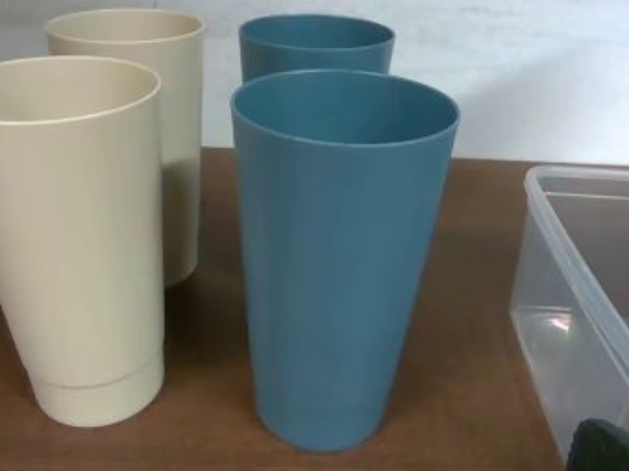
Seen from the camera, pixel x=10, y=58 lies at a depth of 58.0 centimeters.
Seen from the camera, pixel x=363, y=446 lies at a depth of 30.2 centimeters.
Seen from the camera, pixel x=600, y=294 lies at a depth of 25.7 centimeters.
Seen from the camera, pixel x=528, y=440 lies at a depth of 31.2 centimeters.
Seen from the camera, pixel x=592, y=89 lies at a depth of 59.6 centimeters.
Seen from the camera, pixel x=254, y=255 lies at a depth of 24.9 centimeters.
